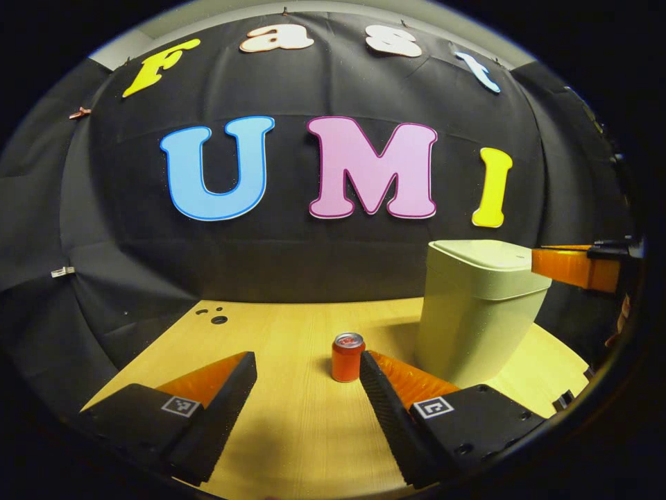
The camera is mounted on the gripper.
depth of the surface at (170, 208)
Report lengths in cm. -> Approximately 52.0 centimetres.
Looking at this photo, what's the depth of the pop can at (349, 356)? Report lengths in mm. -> Approximately 353 millimetres.
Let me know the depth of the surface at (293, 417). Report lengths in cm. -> Approximately 27.3 centimetres.
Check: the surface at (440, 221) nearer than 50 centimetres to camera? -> No.
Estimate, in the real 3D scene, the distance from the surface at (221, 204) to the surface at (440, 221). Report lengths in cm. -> Approximately 62.1 centimetres.
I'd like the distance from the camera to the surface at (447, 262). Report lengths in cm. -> Approximately 31.9 centimetres.
